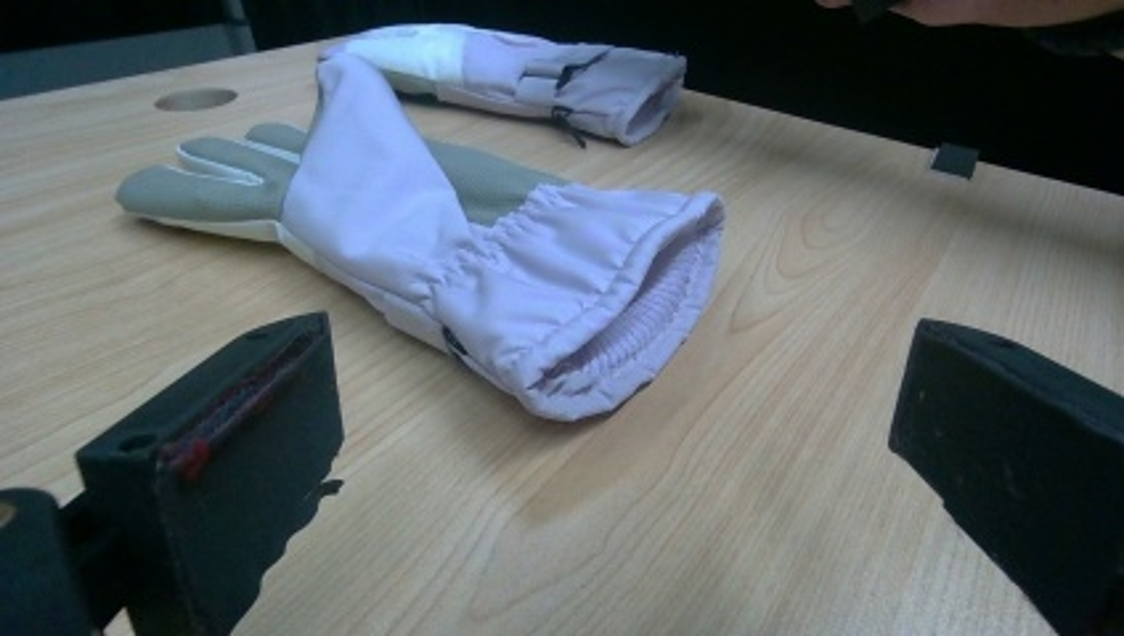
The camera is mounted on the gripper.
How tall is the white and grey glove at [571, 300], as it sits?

5.7 centimeters.

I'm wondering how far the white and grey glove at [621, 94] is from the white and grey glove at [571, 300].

20.8 centimeters.

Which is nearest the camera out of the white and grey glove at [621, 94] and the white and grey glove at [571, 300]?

The white and grey glove at [571, 300].

